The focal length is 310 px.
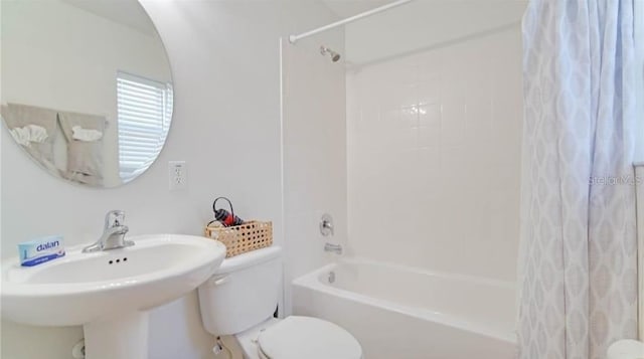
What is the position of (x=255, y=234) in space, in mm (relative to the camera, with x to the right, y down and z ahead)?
(-299, 247, 1387)

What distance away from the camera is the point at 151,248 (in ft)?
3.47

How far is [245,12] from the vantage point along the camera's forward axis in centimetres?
157

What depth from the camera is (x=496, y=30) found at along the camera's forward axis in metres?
1.84

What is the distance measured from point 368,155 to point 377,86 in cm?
50

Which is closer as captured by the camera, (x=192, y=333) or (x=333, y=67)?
(x=192, y=333)

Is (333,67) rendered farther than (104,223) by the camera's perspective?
Yes

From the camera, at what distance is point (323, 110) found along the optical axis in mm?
2145

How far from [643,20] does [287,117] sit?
1.47 m

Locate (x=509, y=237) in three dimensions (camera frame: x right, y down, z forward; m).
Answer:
(1.11, 0.35, 1.84)

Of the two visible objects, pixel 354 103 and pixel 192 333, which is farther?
pixel 354 103

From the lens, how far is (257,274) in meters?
1.34

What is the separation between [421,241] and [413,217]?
0.17 meters

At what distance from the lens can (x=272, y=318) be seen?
1.48m

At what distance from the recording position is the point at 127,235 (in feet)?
3.62

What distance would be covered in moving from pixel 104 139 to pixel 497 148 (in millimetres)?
1967

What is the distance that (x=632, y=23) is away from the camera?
3.06ft

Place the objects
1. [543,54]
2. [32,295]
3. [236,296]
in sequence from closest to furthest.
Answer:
1. [32,295]
2. [543,54]
3. [236,296]

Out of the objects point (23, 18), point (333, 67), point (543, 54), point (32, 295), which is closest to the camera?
point (32, 295)

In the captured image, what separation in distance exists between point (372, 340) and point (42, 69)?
1.63 metres

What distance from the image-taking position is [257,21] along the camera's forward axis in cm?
163

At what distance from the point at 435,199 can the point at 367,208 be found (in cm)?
50

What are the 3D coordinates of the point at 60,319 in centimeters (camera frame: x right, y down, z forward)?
(-57, 30, 68)
